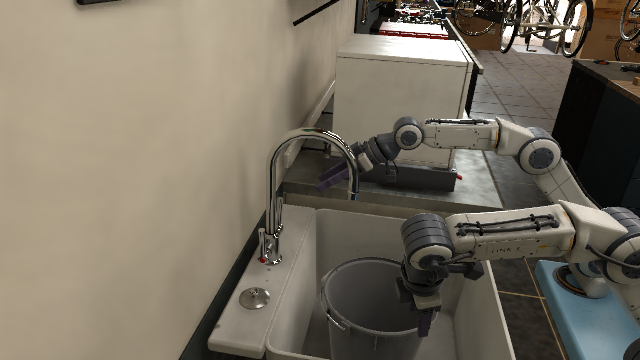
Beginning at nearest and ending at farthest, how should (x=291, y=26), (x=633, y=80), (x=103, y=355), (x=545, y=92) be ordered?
1. (x=103, y=355)
2. (x=291, y=26)
3. (x=633, y=80)
4. (x=545, y=92)

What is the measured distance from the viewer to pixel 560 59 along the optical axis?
8485 millimetres

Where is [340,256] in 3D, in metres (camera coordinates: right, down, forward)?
(0.065, 0.241, 1.377)

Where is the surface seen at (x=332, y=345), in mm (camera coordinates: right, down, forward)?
(32, 420, 1109)

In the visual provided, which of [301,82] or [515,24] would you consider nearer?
[301,82]

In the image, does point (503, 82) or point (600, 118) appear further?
point (503, 82)

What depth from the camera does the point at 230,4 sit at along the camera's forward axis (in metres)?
0.835

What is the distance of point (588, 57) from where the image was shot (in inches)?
333.76

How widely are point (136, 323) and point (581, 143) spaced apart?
11.274 ft

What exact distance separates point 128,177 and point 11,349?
0.230 meters

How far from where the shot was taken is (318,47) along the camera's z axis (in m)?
1.807

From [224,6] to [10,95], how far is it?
505 mm

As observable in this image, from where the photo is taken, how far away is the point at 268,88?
1.156m

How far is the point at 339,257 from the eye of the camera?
4.525 ft

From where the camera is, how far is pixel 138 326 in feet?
2.095

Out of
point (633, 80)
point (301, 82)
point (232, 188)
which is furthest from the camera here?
point (633, 80)

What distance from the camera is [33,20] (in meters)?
0.393

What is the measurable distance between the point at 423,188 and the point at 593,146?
2.296 m

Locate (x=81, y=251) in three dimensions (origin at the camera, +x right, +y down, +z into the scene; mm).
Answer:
(-270, 81, 494)

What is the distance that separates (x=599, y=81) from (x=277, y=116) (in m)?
2.788

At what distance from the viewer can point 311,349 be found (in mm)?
1237

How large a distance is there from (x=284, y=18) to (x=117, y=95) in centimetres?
80.2
